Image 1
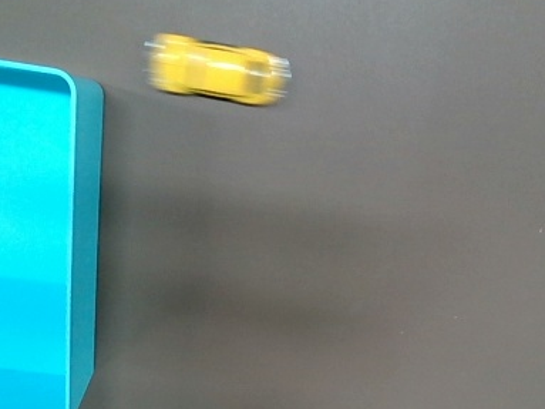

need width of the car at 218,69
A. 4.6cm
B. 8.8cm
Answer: A
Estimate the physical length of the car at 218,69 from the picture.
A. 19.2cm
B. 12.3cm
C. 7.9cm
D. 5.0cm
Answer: B
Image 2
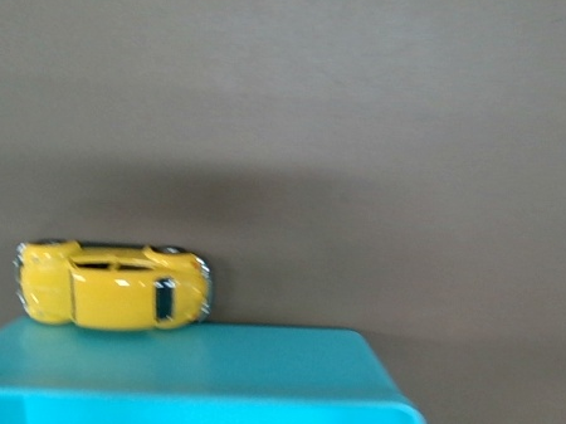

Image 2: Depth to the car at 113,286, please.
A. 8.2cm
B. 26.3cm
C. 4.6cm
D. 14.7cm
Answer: B
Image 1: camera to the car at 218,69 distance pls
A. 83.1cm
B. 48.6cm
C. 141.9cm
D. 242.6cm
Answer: B
